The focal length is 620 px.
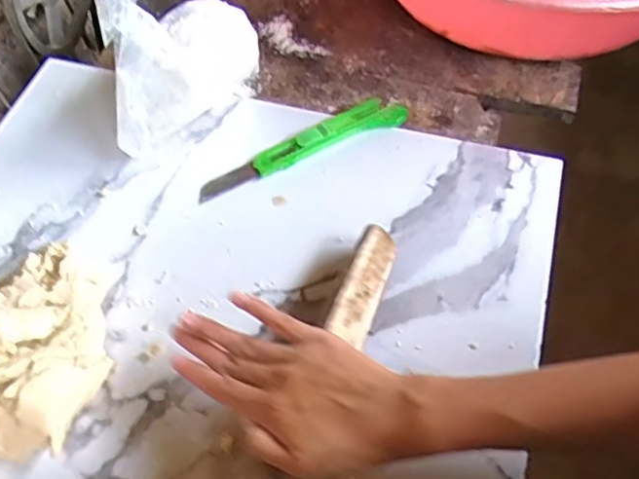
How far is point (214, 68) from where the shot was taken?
55.4 cm

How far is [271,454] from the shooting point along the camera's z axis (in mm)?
356

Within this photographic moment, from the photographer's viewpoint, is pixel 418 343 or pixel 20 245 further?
pixel 20 245

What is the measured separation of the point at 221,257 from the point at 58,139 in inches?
7.92

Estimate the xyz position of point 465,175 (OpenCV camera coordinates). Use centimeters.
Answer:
(12.1, -5.3, 52.2)

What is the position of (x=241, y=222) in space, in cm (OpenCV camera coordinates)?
(-6.3, -1.4, 50.0)

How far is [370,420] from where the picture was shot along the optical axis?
0.352 meters

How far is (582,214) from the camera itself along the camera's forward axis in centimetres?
161.5

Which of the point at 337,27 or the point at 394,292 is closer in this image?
the point at 394,292

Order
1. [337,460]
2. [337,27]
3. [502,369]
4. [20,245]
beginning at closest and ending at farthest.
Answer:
[337,460], [502,369], [20,245], [337,27]

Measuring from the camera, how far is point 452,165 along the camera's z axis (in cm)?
52.7

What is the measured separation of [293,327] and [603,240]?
4.867 ft

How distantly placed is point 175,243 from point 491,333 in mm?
250

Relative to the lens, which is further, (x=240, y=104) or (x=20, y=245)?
(x=240, y=104)

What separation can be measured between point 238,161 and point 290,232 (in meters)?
0.087

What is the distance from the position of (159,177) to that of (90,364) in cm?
17.9

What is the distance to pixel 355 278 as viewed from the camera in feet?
1.434

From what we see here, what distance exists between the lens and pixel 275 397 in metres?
0.368

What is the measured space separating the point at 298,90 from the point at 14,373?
1.168 ft

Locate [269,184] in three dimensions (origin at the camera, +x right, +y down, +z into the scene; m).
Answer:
(-0.042, -0.046, 0.519)

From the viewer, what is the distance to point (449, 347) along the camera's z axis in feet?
1.456

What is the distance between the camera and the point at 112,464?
406 mm

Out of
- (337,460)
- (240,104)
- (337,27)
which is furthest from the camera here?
(337,27)
